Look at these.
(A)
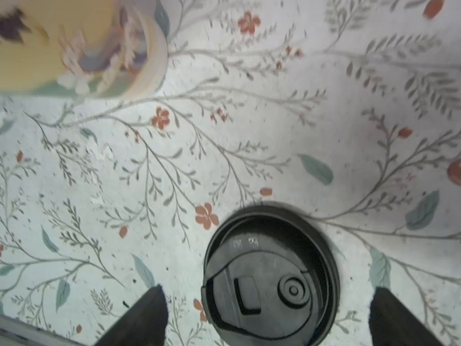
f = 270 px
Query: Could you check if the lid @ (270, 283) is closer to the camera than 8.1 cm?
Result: No.
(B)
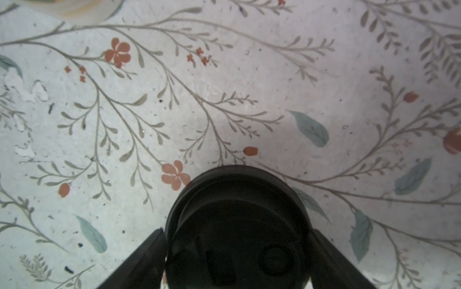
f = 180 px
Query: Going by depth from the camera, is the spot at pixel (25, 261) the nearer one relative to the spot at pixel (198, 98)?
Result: No.
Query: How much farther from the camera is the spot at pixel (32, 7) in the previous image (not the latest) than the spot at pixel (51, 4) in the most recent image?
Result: 3.1 cm.
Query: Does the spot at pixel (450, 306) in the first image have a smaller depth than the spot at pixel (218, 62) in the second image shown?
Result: No.
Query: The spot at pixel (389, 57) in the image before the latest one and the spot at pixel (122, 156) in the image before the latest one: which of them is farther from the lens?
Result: The spot at pixel (122, 156) in the image before the latest one.
